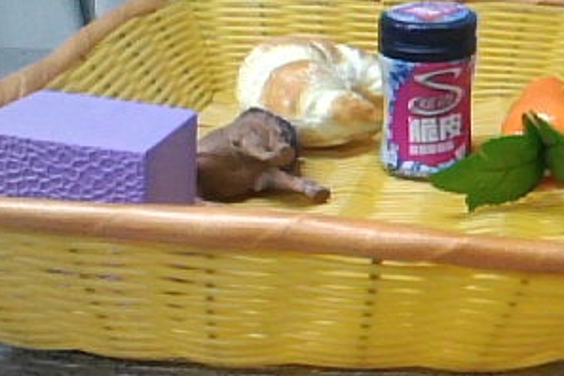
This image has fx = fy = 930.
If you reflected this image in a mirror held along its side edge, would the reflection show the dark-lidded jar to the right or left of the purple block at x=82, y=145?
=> left
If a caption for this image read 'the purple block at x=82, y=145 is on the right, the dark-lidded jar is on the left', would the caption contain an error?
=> yes
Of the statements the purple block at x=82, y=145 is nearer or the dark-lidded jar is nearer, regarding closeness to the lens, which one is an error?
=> the dark-lidded jar is nearer
